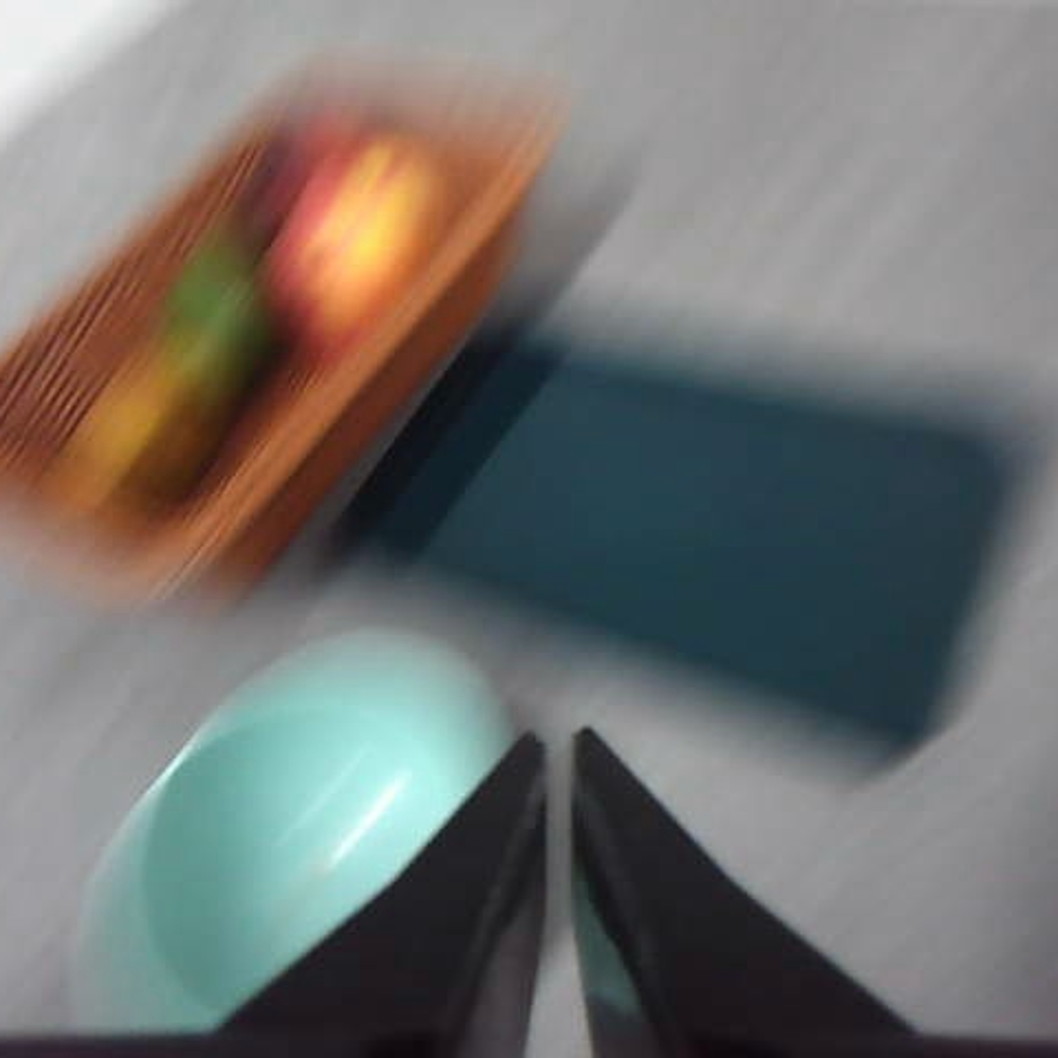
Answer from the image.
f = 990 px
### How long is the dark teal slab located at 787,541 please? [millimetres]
265 millimetres.

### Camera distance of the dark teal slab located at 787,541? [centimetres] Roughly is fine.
41 centimetres.

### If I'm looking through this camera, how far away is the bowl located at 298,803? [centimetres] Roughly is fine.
35 centimetres.

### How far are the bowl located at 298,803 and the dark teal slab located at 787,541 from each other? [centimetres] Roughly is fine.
21 centimetres.

